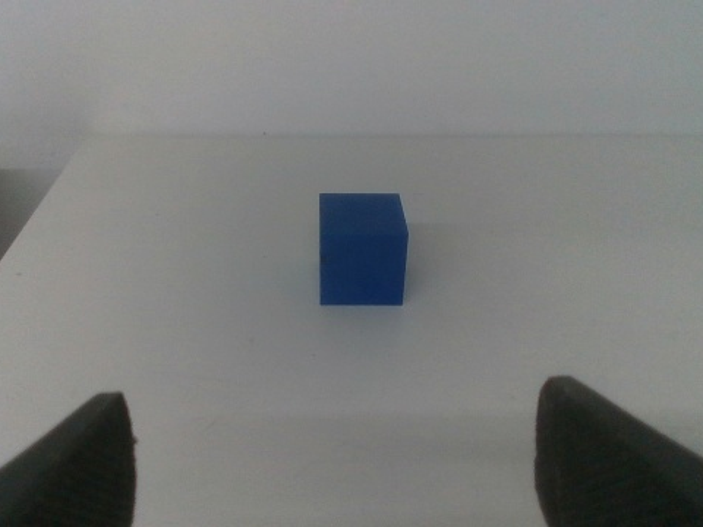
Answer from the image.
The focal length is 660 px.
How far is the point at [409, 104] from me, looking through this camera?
24.3 in

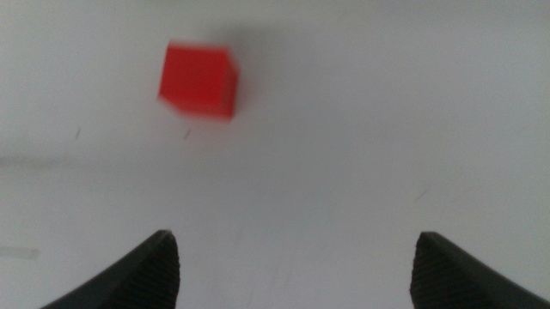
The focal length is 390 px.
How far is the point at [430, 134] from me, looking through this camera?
13.5 in

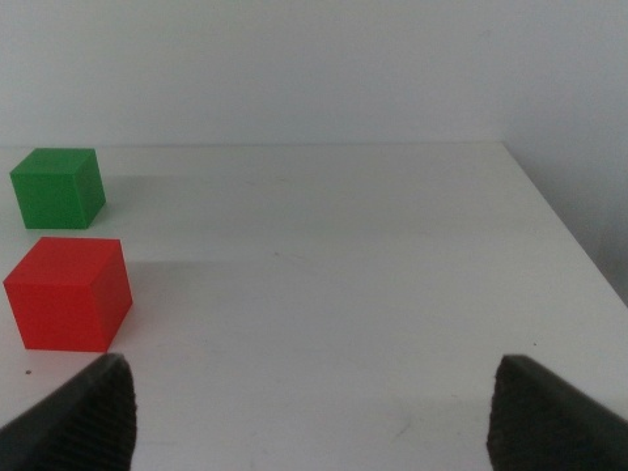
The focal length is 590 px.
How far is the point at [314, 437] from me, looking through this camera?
12.2 in

